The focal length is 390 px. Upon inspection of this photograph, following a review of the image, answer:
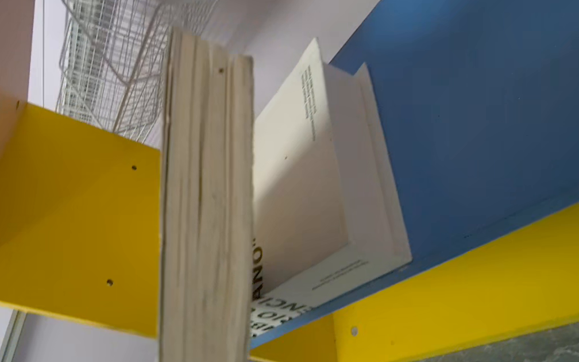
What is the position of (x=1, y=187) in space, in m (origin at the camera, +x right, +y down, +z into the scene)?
(-0.266, 0.004, 0.309)

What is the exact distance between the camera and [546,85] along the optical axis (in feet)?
0.66

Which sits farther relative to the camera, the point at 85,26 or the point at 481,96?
the point at 85,26

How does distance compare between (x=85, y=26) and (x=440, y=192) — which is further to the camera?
(x=85, y=26)

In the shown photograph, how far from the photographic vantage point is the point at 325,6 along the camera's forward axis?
0.50 metres

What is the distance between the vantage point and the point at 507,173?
202mm

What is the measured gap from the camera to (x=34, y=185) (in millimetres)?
329

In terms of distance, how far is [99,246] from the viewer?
0.34 m

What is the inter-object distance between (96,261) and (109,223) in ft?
0.13

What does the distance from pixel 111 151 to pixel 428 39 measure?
12.18 inches

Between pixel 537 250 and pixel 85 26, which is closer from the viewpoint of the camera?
pixel 537 250

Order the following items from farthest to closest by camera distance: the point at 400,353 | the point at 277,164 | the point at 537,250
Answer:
the point at 400,353
the point at 537,250
the point at 277,164

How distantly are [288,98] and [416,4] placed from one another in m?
0.10

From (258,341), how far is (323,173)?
179mm

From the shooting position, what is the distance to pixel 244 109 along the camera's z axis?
0.283ft

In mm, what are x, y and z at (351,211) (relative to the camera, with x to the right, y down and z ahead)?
(30, 15, 220)

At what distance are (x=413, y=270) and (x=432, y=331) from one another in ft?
0.51

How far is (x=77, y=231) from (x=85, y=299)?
0.06 metres

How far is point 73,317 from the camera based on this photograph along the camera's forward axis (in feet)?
0.97

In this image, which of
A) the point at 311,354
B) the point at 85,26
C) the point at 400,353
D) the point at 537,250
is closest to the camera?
the point at 537,250

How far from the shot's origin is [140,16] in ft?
1.58

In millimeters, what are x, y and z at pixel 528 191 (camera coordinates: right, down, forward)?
(96, 5, 192)

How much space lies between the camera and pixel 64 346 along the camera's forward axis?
0.77 m
